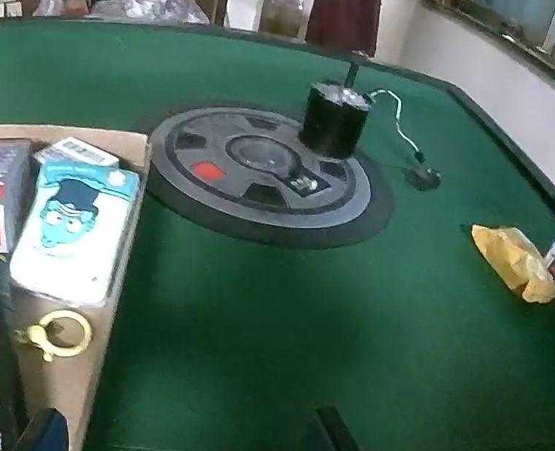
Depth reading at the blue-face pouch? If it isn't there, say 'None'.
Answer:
about 19.8 centimeters
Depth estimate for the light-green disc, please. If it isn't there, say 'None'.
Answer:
None
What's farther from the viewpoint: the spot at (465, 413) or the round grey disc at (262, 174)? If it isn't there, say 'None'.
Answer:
the round grey disc at (262, 174)
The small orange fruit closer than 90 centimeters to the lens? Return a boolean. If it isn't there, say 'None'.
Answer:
None
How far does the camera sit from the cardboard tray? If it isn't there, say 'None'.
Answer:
about 17.2 centimeters
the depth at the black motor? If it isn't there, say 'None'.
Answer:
about 37.9 centimeters
